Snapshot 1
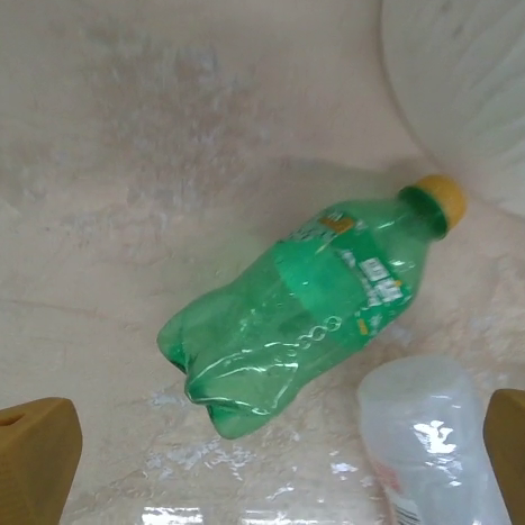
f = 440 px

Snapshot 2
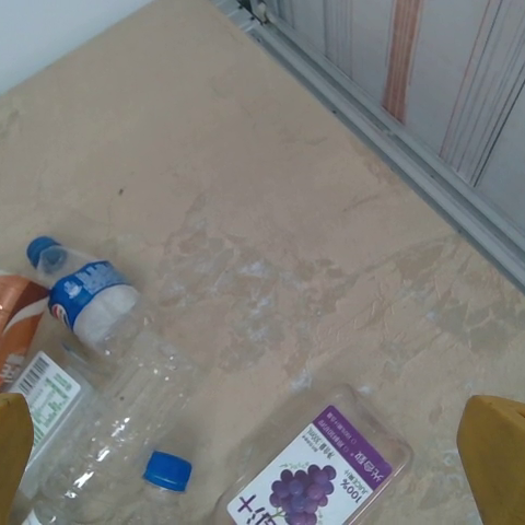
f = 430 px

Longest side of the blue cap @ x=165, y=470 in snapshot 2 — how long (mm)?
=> 30 millimeters
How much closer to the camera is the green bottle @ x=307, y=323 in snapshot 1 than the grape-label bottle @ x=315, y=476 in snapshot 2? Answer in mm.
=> 84 millimeters
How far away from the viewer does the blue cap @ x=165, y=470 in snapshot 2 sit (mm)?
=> 285 millimeters
